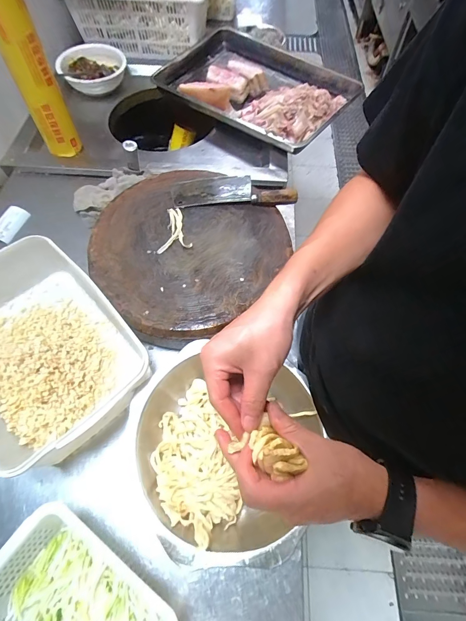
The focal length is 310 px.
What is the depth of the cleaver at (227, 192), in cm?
69.8
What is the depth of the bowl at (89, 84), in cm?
103.2
